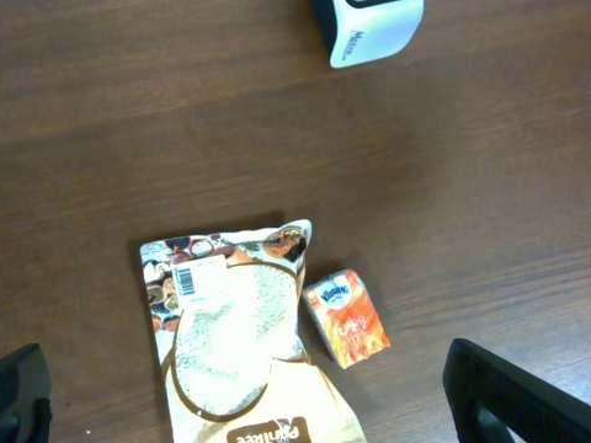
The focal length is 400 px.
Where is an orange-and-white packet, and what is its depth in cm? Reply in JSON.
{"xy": [337, 299], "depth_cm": 35.1}
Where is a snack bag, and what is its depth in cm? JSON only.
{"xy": [250, 394], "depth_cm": 34.1}
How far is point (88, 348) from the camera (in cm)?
34.8
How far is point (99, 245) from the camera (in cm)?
36.5
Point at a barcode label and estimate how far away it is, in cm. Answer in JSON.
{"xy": [201, 275], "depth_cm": 35.8}
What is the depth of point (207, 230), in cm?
37.8
